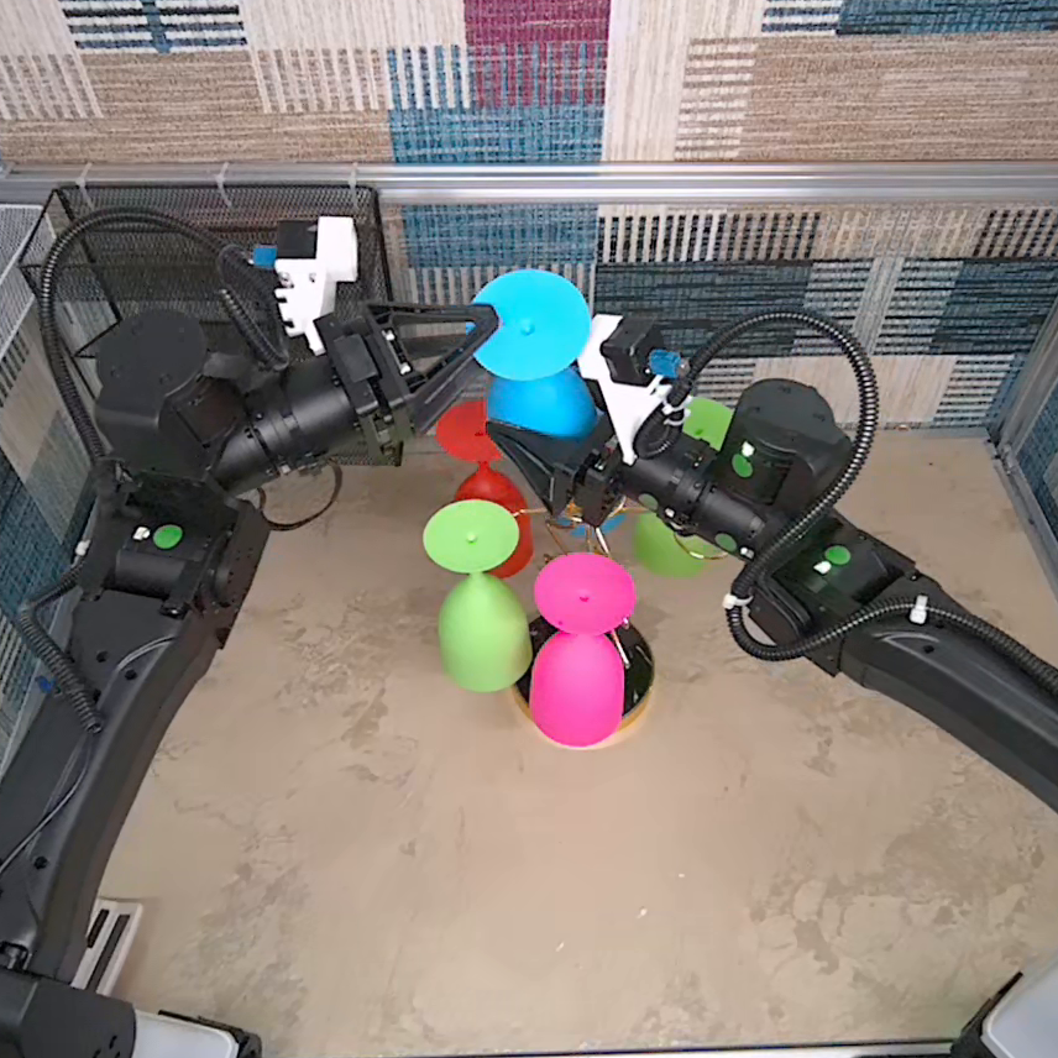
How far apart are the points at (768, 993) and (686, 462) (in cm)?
49.8
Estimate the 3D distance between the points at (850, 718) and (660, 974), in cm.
33.0
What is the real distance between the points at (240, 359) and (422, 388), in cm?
71.1
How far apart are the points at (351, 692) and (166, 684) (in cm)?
45.6
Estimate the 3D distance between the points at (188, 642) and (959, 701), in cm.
41.7
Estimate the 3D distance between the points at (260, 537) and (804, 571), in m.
0.32
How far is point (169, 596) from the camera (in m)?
0.49
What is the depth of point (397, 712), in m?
0.99
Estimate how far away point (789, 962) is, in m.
0.83
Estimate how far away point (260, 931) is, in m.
0.85
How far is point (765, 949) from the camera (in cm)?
83.6
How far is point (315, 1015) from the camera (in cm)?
80.5
